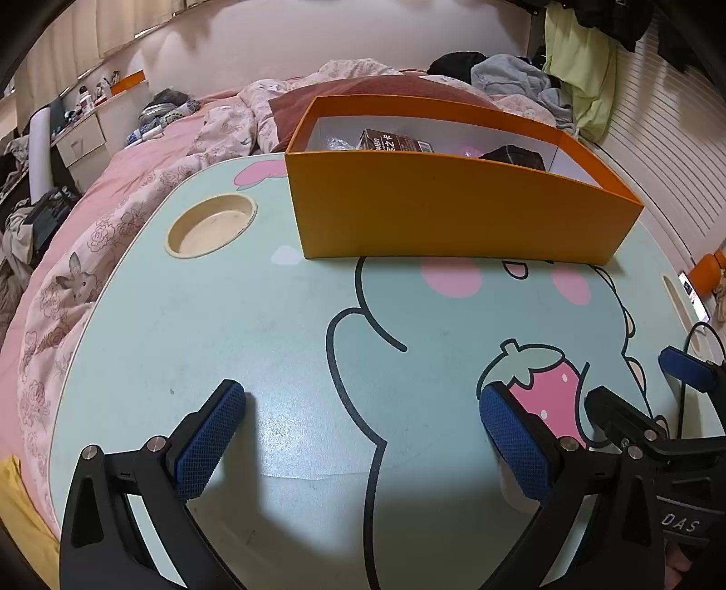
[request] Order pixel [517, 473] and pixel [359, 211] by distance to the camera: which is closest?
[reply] It's pixel [517, 473].
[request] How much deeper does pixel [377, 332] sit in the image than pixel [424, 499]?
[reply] 0.045m, approximately.
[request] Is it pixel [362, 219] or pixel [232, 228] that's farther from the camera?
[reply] Looks like pixel [232, 228].
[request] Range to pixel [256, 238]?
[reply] The depth is 0.172m.
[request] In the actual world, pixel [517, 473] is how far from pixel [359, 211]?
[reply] Roughly 0.130m.
